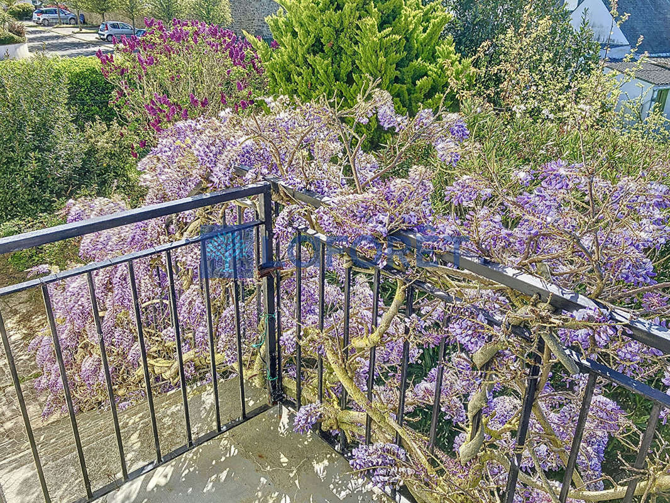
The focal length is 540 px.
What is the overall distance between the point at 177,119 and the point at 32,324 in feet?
9.14

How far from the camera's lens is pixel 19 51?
767 inches

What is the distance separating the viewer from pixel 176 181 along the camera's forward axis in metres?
2.88

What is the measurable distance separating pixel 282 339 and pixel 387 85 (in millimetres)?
4028

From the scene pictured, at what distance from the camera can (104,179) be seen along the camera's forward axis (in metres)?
7.55

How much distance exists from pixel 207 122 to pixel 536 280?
2.34 metres

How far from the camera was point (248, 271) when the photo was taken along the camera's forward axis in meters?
2.87

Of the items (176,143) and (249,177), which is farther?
(176,143)

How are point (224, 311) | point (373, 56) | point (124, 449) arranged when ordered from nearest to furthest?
point (124, 449), point (224, 311), point (373, 56)

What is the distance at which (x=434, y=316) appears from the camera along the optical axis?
201cm

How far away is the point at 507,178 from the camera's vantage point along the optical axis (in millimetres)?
3387

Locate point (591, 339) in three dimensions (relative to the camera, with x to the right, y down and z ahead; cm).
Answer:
(73, 25, 152)

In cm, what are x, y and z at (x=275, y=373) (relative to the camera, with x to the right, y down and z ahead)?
(-29, 59, 259)

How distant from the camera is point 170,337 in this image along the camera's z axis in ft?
10.7

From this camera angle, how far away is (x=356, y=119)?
2363 millimetres

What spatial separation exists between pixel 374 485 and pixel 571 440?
776 mm

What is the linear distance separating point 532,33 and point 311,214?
5.99m

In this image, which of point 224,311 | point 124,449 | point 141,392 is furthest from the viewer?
point 141,392

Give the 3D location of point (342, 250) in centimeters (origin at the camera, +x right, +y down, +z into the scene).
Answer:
(3, 0, 194)

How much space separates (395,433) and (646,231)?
115 cm

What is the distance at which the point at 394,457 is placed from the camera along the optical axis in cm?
200

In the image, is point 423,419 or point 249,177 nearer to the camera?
point 249,177

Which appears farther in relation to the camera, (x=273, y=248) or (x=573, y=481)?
(x=273, y=248)
